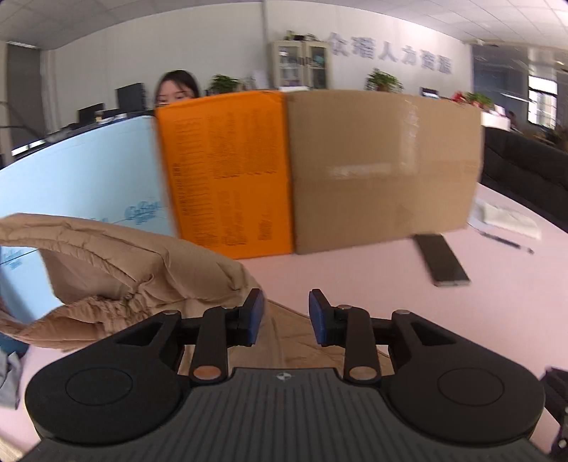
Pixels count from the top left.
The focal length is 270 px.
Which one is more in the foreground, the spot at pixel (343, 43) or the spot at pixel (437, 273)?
The spot at pixel (437, 273)
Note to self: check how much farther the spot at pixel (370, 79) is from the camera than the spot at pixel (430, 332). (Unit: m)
2.58 m
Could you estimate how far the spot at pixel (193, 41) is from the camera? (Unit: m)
3.05 m
